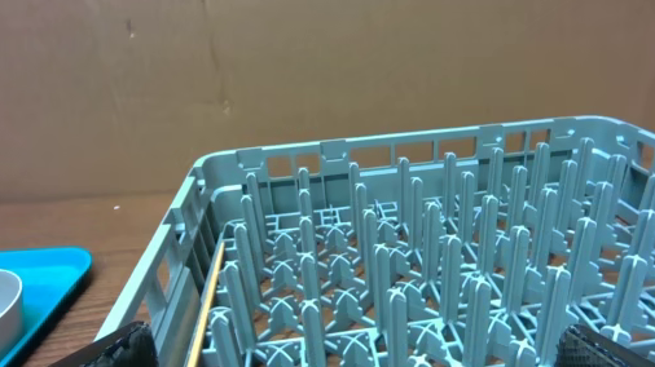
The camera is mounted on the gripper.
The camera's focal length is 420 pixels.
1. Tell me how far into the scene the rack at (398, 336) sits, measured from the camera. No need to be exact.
0.24m
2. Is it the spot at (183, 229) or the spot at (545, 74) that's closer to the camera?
the spot at (183, 229)
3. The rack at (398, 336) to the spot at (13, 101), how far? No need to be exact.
0.62m
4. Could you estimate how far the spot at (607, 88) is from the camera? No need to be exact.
0.57m
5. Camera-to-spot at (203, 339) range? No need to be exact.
0.31m
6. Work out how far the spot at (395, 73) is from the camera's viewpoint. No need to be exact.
0.57m
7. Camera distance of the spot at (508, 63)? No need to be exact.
0.56m
